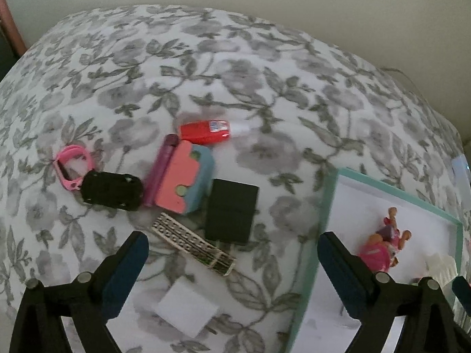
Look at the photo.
Which is further off, the white square block or the studded strip? -> the studded strip
need width of the red tube
A rough figure will do. -> roughly 25 millimeters
Which is the closer of the two, the black box or the floral bedspread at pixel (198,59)? -> the black box
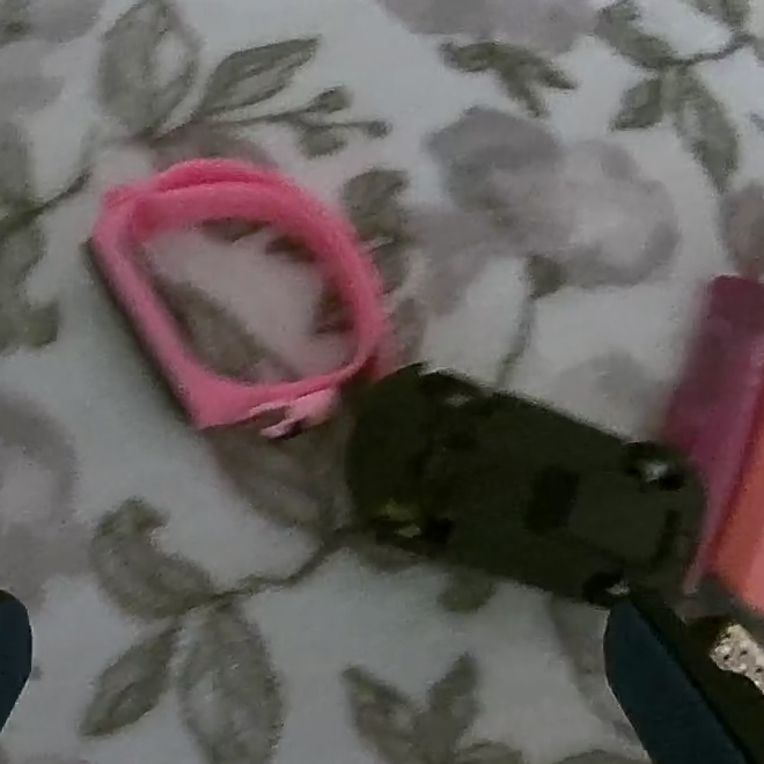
need width of the toy car
A rough figure will do. -> roughly 34 millimeters
